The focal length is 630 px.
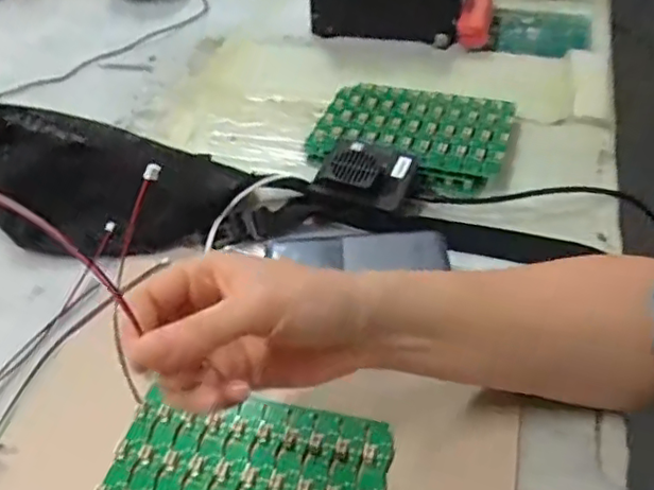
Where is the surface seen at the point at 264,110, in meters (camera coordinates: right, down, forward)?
(-0.067, -0.145, 0.677)

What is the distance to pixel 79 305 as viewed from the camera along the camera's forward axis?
1.532ft

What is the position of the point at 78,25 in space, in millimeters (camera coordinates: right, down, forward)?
(-329, -290, 820)

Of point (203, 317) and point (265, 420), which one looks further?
point (265, 420)

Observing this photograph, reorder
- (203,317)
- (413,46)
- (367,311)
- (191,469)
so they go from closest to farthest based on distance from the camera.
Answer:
(203,317)
(367,311)
(191,469)
(413,46)

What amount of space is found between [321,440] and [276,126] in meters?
0.367

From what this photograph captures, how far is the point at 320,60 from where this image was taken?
0.768 metres

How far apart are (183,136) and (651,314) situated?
1.567ft

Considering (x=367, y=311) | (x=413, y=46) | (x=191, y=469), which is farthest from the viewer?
(x=413, y=46)

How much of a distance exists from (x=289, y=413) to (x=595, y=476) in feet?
0.622

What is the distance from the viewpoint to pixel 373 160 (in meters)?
0.533

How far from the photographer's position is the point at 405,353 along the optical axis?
1.129 feet

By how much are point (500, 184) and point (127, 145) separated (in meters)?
0.331

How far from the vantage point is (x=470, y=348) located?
0.354 meters

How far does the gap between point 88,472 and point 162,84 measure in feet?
1.544

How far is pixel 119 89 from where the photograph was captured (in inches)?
28.29

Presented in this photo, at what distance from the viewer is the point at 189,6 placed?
0.852 metres

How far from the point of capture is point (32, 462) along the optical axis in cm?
39.2

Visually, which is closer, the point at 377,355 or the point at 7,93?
the point at 377,355

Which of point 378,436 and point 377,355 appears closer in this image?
point 377,355

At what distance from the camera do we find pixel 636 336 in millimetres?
358

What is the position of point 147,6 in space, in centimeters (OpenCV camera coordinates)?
(-24.6, -32.6, 85.1)

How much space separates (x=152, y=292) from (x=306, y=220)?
9.93 inches
